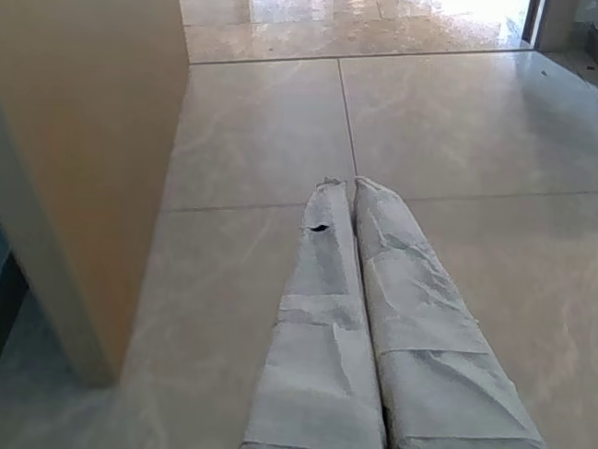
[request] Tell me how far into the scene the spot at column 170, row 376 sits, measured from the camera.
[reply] 35.1 in
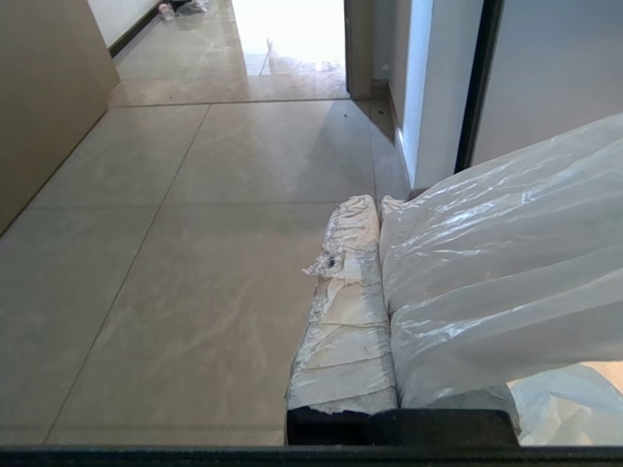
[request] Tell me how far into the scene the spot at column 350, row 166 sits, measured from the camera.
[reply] 50.4 in
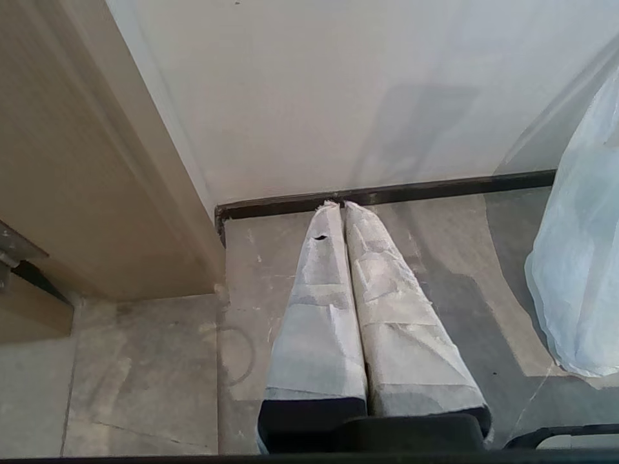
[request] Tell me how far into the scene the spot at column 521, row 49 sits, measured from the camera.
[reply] 21.4 in
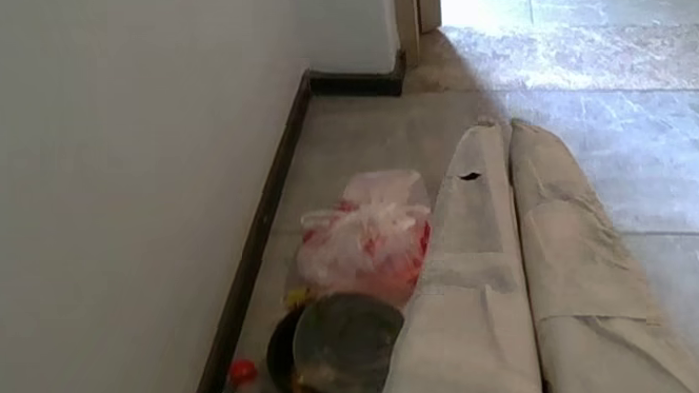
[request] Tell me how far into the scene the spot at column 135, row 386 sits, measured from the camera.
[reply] 27.3 in
